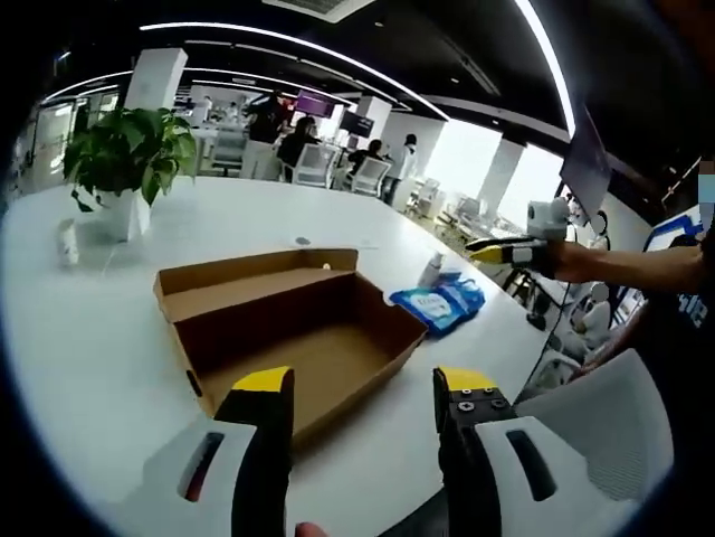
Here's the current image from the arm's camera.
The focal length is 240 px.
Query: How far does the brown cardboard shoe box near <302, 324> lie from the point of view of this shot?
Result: 34.8 cm
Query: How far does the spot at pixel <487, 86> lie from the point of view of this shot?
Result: 284.0 cm
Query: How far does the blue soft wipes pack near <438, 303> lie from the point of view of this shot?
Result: 50.1 cm
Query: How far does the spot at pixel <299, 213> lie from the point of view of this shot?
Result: 77.4 cm
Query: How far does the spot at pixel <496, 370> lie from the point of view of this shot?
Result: 41.0 cm
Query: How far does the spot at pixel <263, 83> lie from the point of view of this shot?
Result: 451.3 cm
